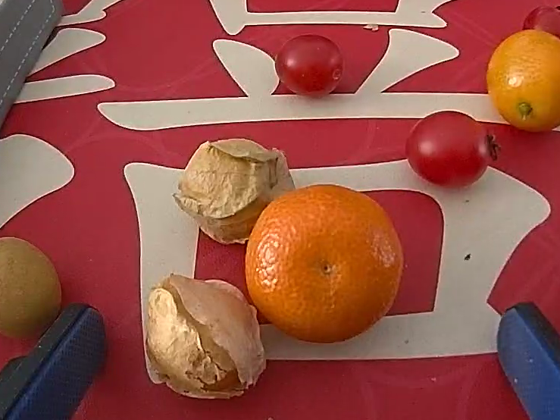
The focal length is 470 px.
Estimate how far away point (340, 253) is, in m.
0.092
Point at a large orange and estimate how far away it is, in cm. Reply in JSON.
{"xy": [326, 255], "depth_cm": 9.2}
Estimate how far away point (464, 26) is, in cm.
18.4
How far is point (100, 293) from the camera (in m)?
0.116
